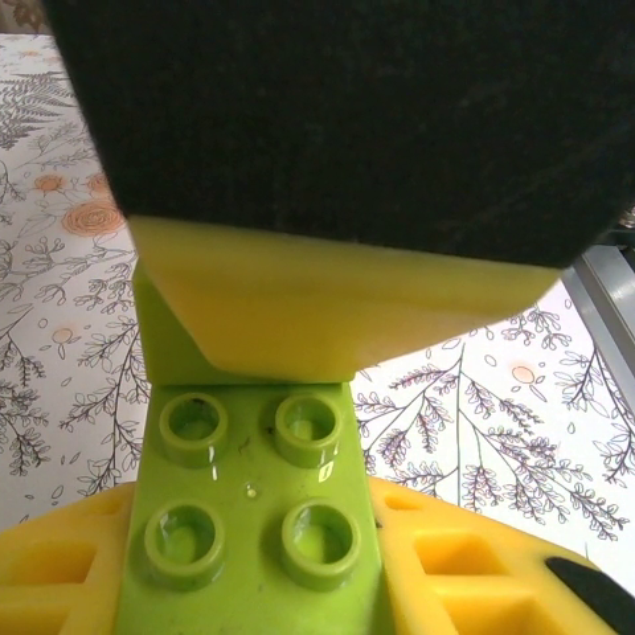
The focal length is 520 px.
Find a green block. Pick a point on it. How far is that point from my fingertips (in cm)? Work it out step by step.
Where the fingertips would meet: at (251, 506), depth ≈ 9.4 cm
Green block: at (253, 536), depth ≈ 6.3 cm
Forward = object depth - fingertip depth = 6.3 - 9.4 = -3.1 cm
Right of the fingertips ≈ 0.0 cm
Down from the fingertips ≈ -0.8 cm
Straight-line distance = √(forward² + right² + down²) = √((-3.1)² + 0.0² + (-0.8)²) = 3.2 cm
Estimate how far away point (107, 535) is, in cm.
7.1
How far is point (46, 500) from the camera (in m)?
0.178
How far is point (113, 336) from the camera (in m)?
0.235
